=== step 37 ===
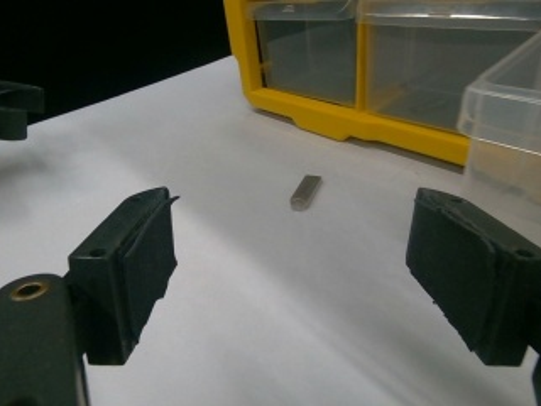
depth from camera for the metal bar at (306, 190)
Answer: 25.0 centimetres
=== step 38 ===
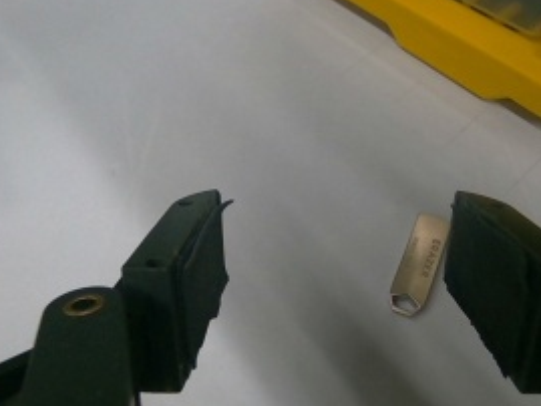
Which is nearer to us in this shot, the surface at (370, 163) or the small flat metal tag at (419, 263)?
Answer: the small flat metal tag at (419, 263)
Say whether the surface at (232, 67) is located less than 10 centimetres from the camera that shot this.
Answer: no
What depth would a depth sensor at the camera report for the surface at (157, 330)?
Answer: 7.5 centimetres
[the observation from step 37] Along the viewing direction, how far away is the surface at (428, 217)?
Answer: 9.4 centimetres
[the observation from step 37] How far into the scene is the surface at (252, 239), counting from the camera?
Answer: 22.1 centimetres
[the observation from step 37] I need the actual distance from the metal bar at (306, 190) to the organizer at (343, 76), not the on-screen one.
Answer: 10.4 centimetres
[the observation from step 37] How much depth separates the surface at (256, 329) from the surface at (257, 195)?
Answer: 8.9 centimetres
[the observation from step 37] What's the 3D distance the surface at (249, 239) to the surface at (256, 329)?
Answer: 6.4 centimetres
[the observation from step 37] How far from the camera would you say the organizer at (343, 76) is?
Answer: 29.0 centimetres
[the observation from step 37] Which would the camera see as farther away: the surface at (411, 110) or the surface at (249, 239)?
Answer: the surface at (411, 110)
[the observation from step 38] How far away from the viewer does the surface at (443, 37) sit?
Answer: 17.4 centimetres
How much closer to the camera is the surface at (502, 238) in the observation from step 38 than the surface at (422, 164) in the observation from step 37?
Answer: 18.7 centimetres
